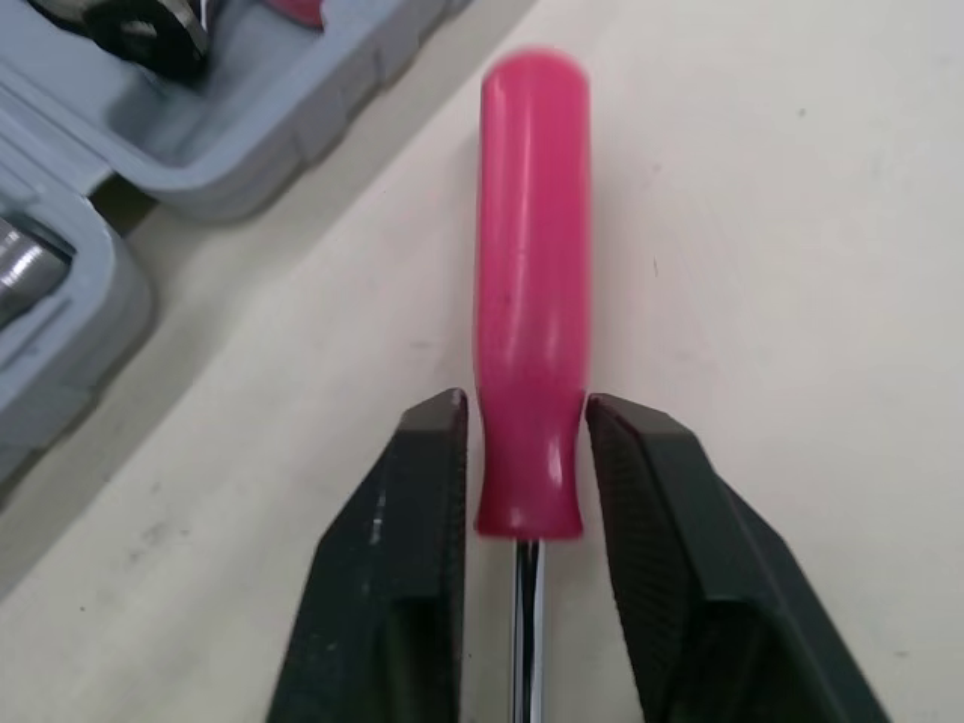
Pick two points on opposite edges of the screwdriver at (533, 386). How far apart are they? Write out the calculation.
Actual size ≈ 1.9 cm
Edge pixels: (478, 386), (585, 386)
Apparent size = 585 - 478 = 107 px
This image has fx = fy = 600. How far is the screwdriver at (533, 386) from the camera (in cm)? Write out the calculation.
Depth = focal length * actual size / apparent size = 600 * 1.9 / 107 = 10.7 cm
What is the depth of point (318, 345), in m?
0.115
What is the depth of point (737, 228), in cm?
12.1
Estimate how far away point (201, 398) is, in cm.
11.3
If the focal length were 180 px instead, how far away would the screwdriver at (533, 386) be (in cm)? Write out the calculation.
Depth = focal length * actual size / apparent size = 180 * 1.9 / 107 = 3.2 cm
